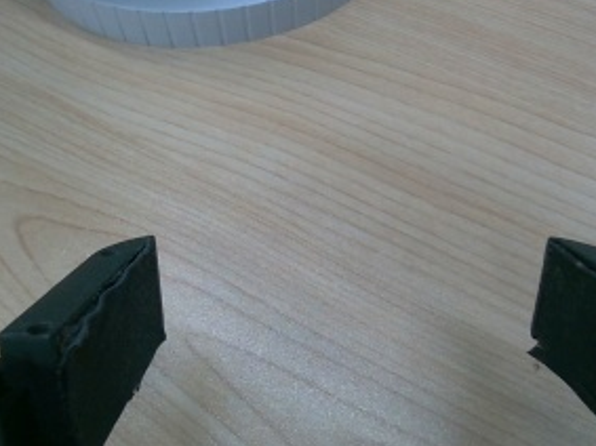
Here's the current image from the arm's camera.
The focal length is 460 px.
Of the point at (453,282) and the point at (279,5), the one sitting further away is the point at (279,5).
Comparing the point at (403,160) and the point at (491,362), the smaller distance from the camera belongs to the point at (491,362).
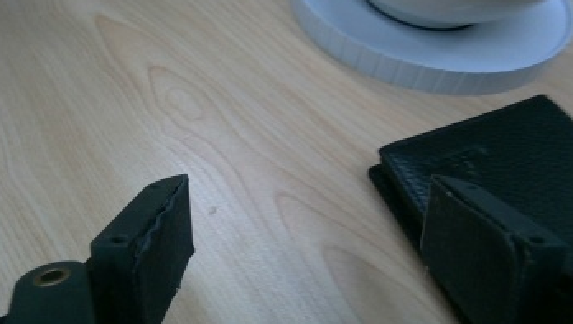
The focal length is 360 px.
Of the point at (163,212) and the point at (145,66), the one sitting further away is the point at (145,66).
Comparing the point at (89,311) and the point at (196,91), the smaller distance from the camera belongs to the point at (89,311).
